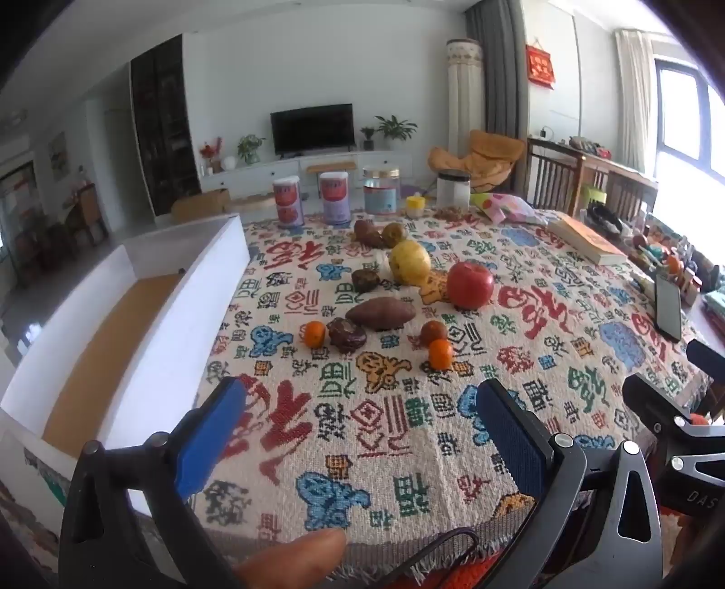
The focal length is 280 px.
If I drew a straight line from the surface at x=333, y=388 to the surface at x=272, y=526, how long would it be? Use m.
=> 0.159 meters.
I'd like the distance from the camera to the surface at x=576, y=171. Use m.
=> 1.435 meters.
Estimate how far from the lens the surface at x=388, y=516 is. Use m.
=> 0.174 meters.
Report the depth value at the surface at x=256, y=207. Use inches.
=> 100.2 inches.
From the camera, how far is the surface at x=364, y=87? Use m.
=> 2.358 meters.
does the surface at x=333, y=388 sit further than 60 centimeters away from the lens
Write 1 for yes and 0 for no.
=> 0
